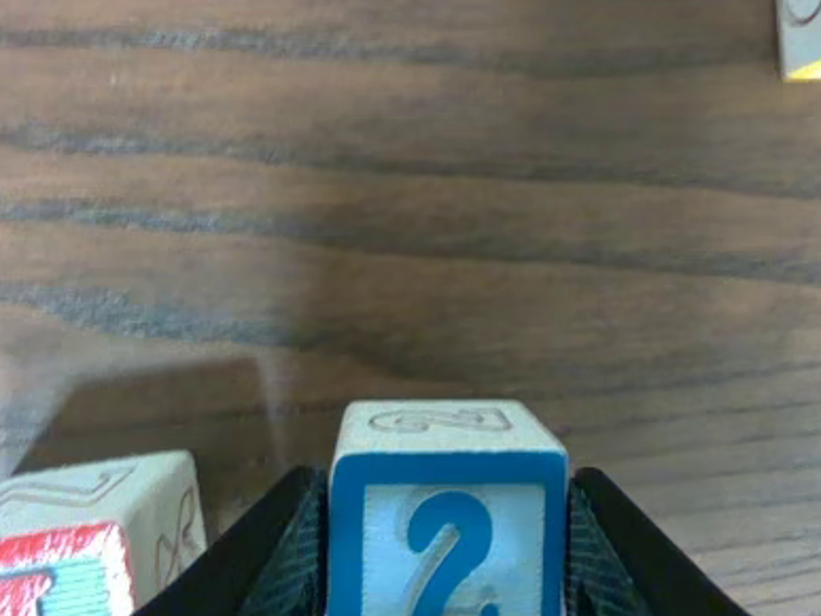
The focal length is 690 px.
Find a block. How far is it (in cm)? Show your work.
Position in the image: (450, 466)
Edge pixels: (329, 522), (563, 522)
Size in pixels = 563 − 329 = 234 px
Actual size ≈ 2.9 cm
Distance from the camera = focal length × actual size ÷ size in pixels = 690 × 2.9 ÷ 234 = 8.6 cm
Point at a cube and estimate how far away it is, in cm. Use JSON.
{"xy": [26, 570], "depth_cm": 8.0}
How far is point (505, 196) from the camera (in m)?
0.116
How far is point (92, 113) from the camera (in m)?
0.111
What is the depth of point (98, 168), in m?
0.111
